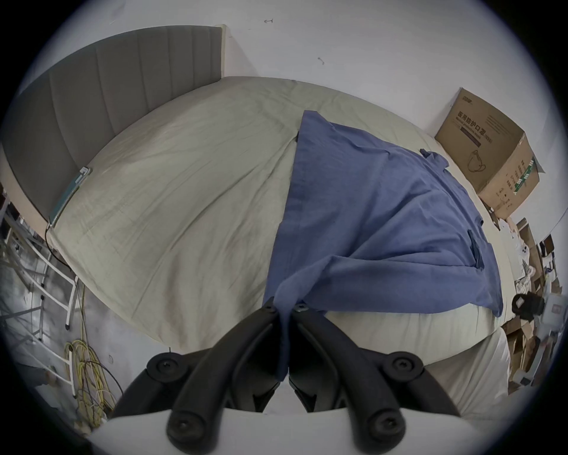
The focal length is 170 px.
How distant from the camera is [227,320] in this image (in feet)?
0.41

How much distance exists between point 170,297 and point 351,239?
201 millimetres

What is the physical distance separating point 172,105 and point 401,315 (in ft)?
2.56

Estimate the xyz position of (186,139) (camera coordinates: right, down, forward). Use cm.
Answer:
(-18.8, -17.2, 26.2)

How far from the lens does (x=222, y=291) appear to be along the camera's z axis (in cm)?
13.8

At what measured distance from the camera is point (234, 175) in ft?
0.71

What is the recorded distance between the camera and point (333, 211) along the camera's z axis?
0.21 meters

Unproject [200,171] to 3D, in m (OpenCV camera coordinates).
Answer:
(-0.120, -0.082, 0.215)

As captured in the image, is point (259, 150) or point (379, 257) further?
point (259, 150)

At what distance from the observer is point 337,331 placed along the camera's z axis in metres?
0.07

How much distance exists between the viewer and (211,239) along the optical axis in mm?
163

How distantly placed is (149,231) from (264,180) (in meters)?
0.16

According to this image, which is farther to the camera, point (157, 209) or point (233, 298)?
point (157, 209)

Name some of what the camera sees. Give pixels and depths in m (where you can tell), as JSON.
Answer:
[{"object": "grey padded headboard", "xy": [122, 92]}, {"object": "cloth", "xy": [384, 200], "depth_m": 0.231}]

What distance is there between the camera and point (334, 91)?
70.4 cm

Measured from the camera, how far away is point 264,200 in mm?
200

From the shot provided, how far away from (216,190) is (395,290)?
0.783 ft

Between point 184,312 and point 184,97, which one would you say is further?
point 184,97
